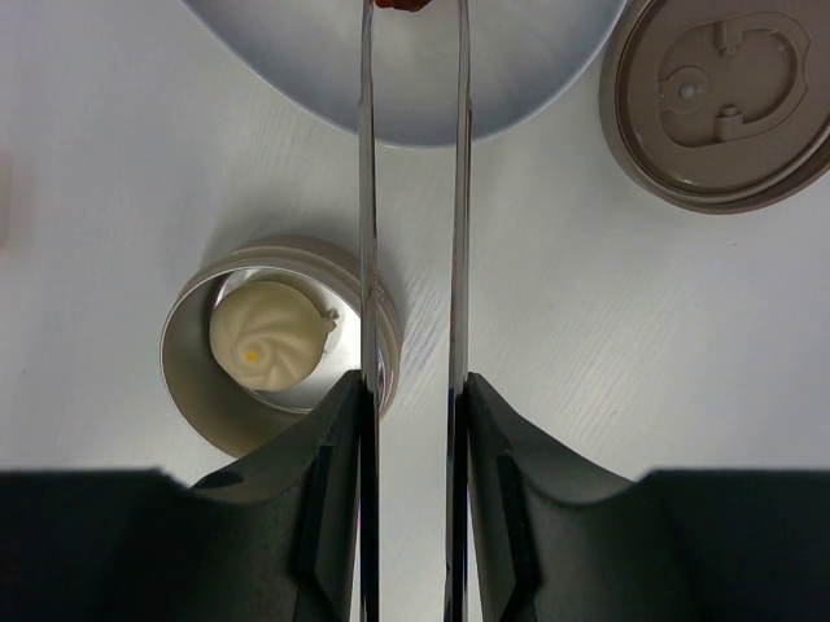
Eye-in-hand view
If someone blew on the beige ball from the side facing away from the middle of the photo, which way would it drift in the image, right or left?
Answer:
right
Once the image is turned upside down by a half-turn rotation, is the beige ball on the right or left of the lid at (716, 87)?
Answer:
right
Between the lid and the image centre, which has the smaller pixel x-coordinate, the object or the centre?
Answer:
the centre
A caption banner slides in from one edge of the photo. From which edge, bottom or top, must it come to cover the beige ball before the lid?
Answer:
bottom
